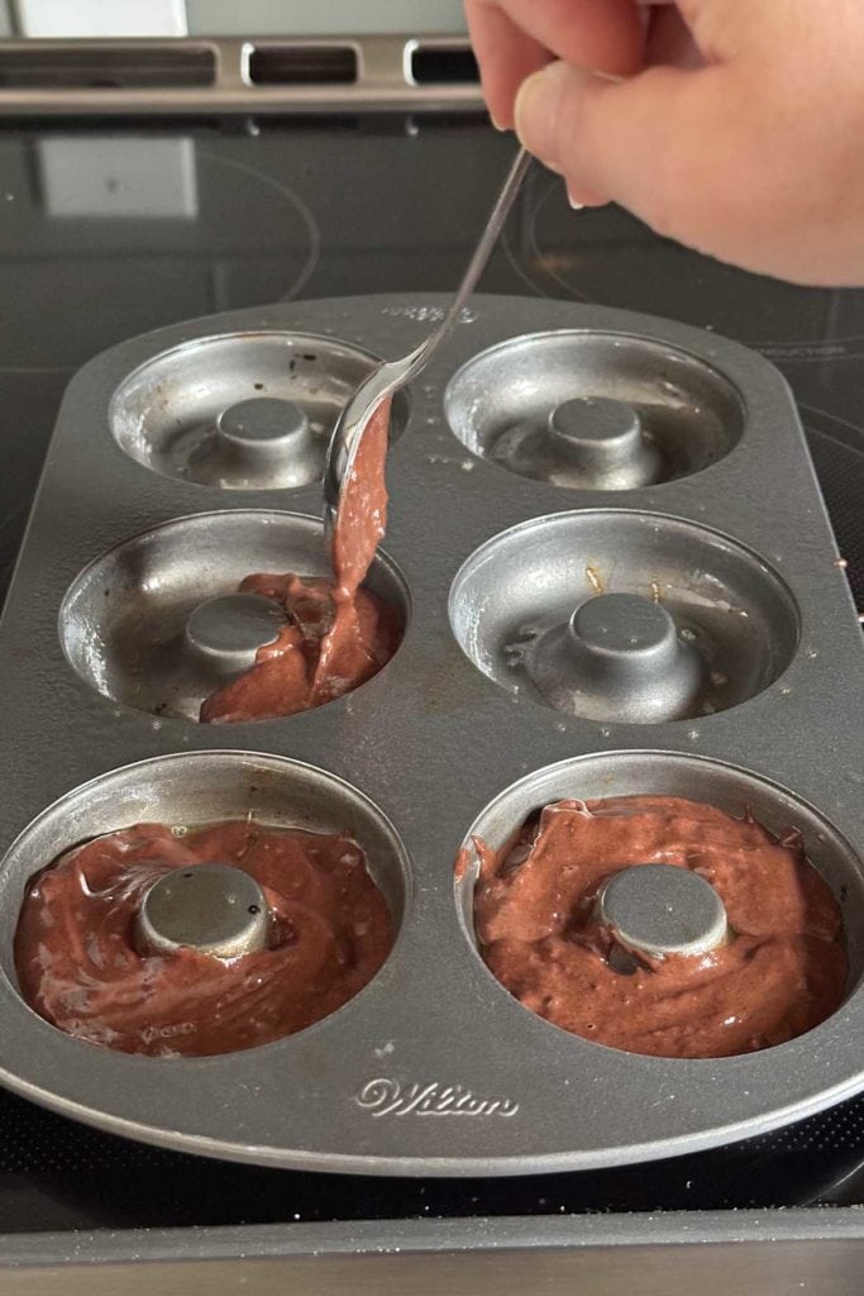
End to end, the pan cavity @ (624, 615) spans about 90 millimeters.
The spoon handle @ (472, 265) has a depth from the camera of 522 millimeters.
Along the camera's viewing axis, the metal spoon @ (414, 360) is 563 millimeters out.
